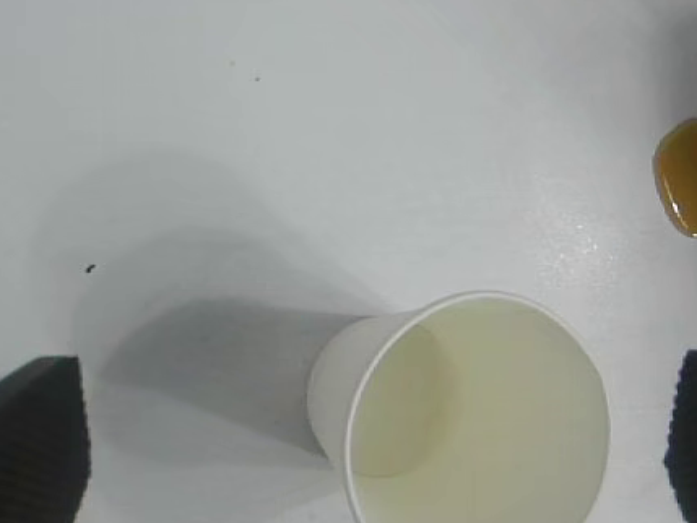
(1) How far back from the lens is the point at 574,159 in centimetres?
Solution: 29.8 centimetres
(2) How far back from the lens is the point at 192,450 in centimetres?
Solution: 25.5 centimetres
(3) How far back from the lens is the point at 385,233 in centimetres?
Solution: 27.5 centimetres
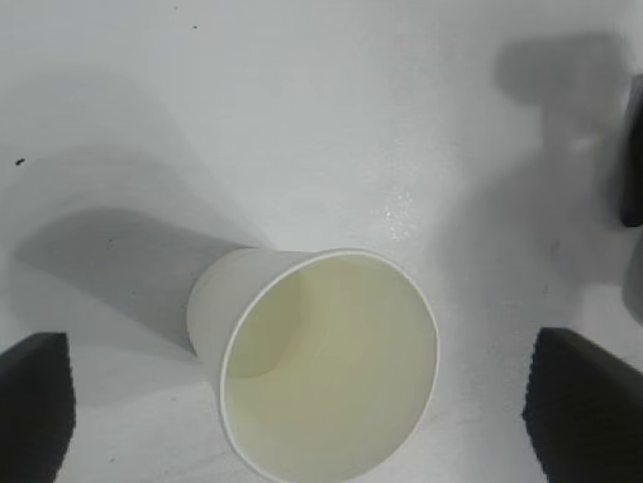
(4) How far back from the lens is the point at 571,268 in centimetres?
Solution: 33.2 centimetres
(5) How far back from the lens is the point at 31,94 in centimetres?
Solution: 21.3 centimetres
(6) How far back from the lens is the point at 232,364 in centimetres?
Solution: 25.0 centimetres
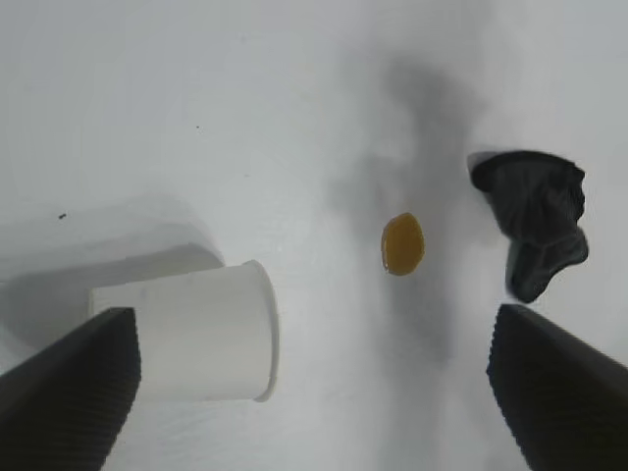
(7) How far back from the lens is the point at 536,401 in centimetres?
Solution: 10.3 centimetres
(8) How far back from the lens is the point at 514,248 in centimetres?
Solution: 45.3 centimetres
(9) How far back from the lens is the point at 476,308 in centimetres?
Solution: 43.2 centimetres
